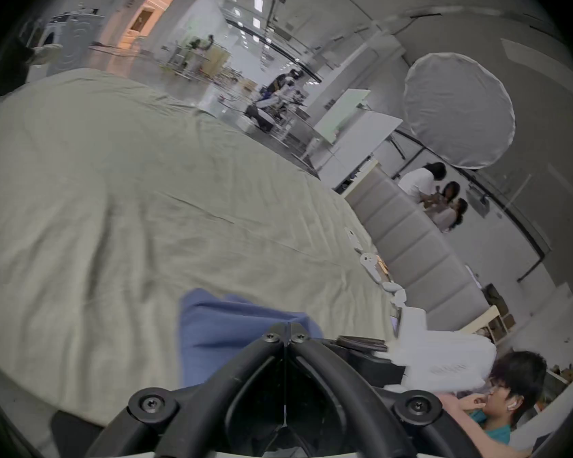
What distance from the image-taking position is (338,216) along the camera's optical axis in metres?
0.97

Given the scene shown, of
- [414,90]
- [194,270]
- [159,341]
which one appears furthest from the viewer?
[414,90]

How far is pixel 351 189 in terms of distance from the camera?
134.6 centimetres

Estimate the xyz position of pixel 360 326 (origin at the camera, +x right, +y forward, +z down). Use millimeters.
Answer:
(197, 447, 256)

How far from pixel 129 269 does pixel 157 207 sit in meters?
0.13

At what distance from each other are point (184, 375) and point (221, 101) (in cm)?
492.7

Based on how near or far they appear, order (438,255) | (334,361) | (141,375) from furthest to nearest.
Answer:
(438,255), (141,375), (334,361)

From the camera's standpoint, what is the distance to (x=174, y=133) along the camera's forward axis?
49.5cm

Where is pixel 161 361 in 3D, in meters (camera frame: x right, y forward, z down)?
(-0.140, 0.151, 0.145)

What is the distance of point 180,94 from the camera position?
254.8 centimetres

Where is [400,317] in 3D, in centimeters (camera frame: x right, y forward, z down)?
(45.8, 63.5, 35.0)

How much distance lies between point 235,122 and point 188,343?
142.11 inches

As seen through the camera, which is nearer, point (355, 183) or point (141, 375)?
point (141, 375)

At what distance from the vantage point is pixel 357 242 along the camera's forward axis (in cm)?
83.6

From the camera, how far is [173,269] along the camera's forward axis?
0.24 metres

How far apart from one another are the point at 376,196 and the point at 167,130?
45.32 inches

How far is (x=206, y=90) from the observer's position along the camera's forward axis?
3.73 metres

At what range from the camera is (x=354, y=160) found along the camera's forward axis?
289.5cm

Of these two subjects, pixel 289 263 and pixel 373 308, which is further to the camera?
pixel 373 308

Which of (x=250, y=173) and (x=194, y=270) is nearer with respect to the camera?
(x=194, y=270)

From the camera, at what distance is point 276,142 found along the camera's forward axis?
3796 millimetres

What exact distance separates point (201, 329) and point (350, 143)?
12.119 feet

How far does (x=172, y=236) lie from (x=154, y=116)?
52.3cm
